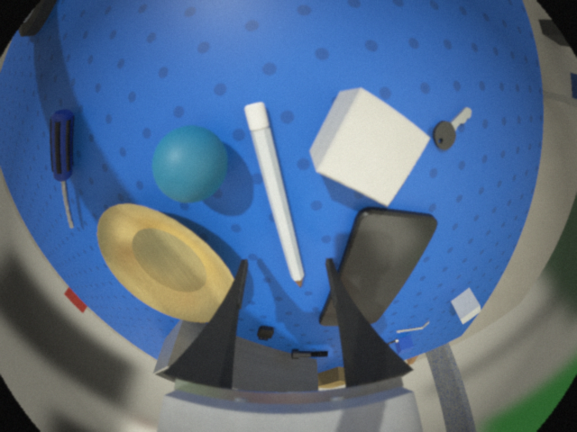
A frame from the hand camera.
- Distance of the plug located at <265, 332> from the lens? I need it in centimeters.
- 20.5 centimeters.
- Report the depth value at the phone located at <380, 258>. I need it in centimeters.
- 14.1 centimeters.
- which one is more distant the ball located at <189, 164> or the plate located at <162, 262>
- The plate.
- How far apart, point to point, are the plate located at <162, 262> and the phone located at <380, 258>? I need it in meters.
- 0.181 meters.
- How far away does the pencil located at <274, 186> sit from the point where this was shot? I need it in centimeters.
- 11.1 centimeters.
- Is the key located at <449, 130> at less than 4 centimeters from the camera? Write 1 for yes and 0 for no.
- 0
